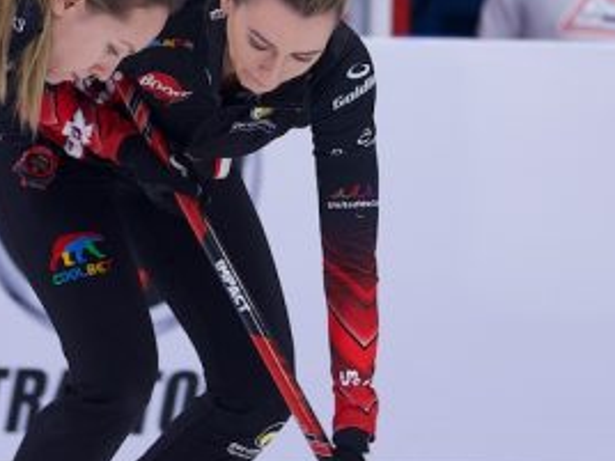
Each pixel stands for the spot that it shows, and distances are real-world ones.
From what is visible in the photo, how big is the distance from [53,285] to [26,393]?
272cm

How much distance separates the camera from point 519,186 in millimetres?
10971

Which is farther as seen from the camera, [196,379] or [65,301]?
[196,379]

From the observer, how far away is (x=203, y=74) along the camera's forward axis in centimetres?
766

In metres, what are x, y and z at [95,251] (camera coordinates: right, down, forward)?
(-0.33, 0.03, 8.03)

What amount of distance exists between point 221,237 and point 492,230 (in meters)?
2.85

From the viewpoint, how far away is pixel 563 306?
10977mm

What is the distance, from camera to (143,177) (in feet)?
26.1

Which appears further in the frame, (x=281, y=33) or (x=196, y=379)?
(x=196, y=379)

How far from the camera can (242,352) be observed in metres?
8.18

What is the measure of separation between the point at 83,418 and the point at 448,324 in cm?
290

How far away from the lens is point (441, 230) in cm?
1091

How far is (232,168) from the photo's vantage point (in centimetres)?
831

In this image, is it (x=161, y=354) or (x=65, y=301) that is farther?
(x=161, y=354)

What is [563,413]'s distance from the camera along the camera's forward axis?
11.0 m

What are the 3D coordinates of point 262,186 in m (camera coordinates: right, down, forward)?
(-0.09, -0.09, 10.82)

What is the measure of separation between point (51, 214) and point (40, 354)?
2708mm

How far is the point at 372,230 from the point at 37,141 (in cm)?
56

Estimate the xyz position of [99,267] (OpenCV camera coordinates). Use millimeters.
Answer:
(-321, 57, 8018)

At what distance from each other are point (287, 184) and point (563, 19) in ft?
8.70

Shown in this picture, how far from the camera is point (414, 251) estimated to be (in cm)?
1088
